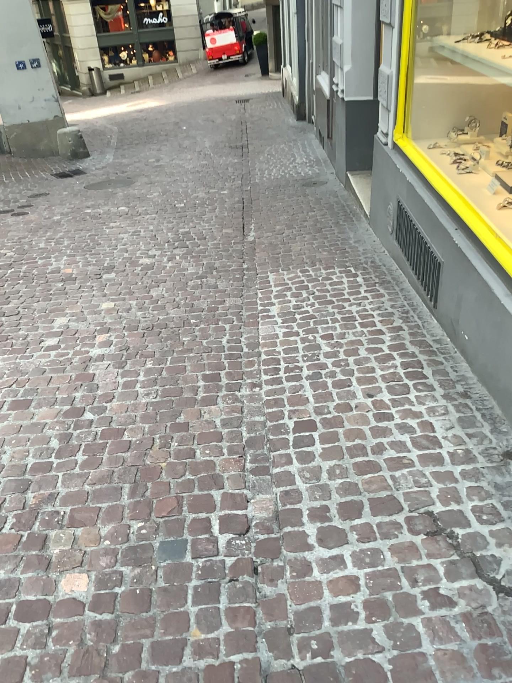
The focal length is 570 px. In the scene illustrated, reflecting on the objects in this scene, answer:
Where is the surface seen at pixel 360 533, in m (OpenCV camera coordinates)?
(0.36, 0.68, 1.93)

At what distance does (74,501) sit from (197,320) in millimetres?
1683

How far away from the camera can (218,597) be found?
1754 mm

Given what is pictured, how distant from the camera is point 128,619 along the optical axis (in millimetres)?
1698

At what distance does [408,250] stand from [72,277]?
2593 millimetres

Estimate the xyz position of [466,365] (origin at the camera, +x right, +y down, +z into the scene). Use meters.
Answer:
(1.05, 0.16, 2.81)

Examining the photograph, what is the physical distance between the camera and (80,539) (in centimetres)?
200

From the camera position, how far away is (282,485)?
2203mm

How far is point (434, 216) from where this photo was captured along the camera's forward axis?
10.3ft

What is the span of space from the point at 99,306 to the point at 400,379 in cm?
220

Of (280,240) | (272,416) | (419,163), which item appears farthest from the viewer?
(280,240)

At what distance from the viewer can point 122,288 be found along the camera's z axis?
4270mm

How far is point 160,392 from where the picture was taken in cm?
288

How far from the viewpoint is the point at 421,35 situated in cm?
387

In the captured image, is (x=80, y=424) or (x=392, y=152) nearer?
(x=80, y=424)

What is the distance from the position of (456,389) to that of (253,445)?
0.98m

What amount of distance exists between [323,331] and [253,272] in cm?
118

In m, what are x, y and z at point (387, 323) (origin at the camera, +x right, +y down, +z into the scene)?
(0.78, -0.07, 3.34)

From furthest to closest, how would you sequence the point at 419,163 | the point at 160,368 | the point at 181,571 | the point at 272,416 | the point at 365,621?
the point at 419,163
the point at 160,368
the point at 272,416
the point at 181,571
the point at 365,621

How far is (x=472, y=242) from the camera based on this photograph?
2.70m

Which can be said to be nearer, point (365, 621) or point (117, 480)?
point (365, 621)

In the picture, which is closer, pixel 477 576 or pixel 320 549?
pixel 477 576

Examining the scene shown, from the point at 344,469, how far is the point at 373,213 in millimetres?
2977
